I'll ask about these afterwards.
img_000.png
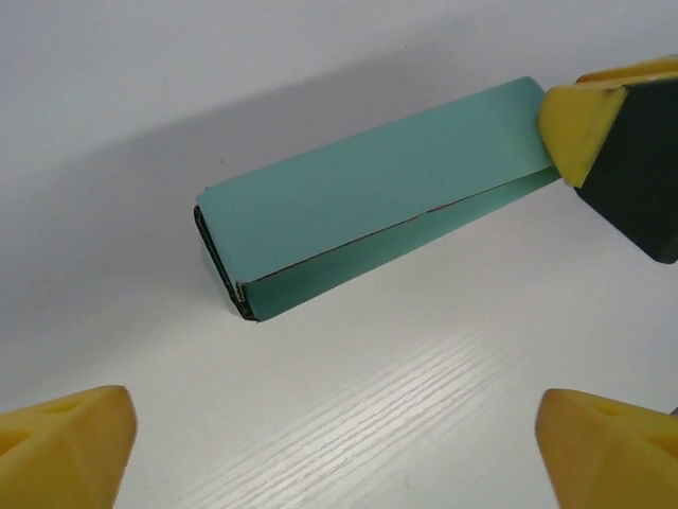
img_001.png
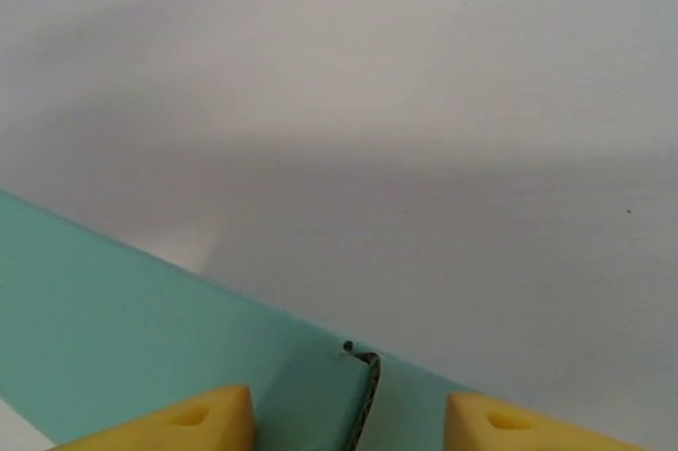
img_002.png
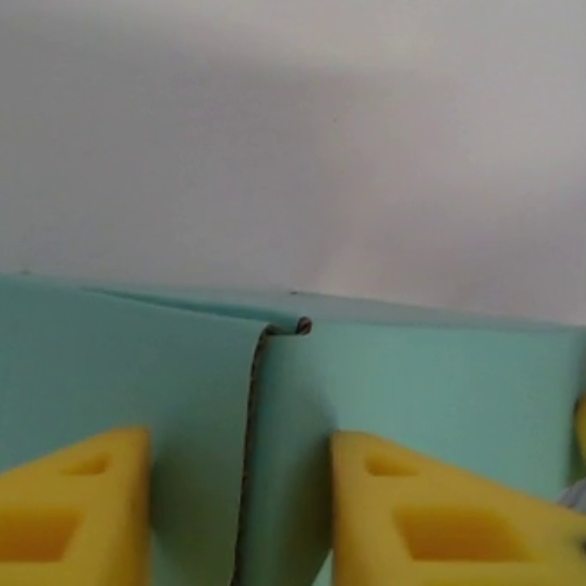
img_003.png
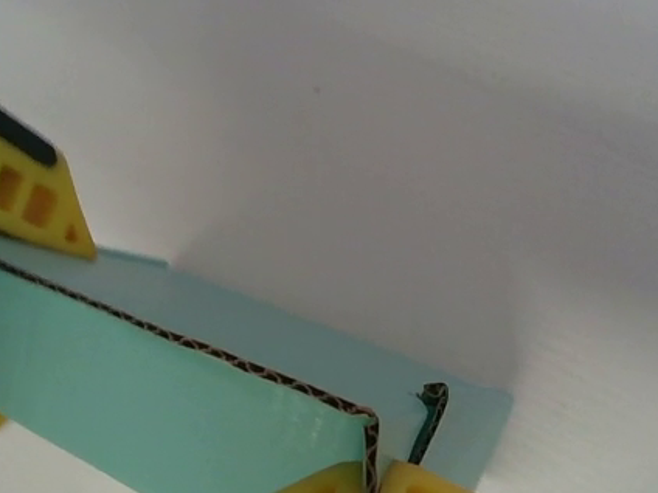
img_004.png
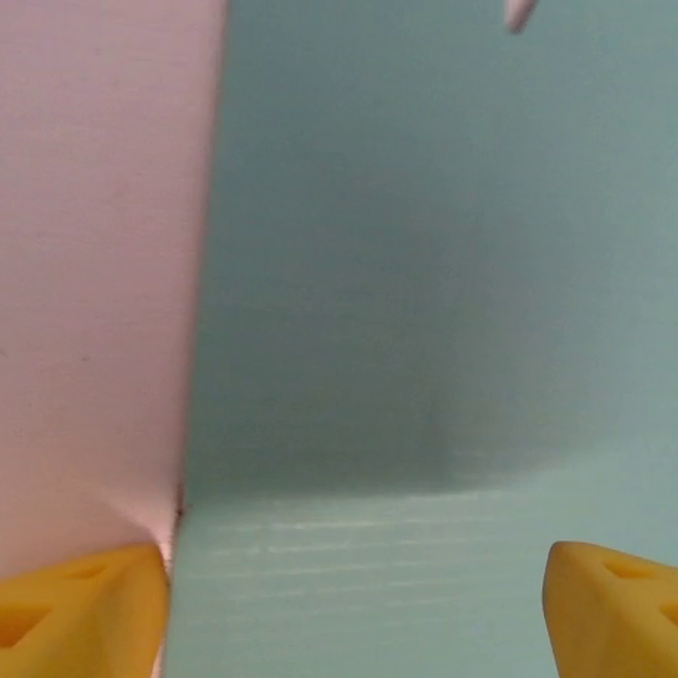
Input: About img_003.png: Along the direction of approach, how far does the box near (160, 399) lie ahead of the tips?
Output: About 1 inch
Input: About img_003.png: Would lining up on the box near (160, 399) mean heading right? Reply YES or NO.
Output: NO
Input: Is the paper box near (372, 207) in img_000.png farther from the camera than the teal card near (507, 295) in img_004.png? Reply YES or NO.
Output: YES
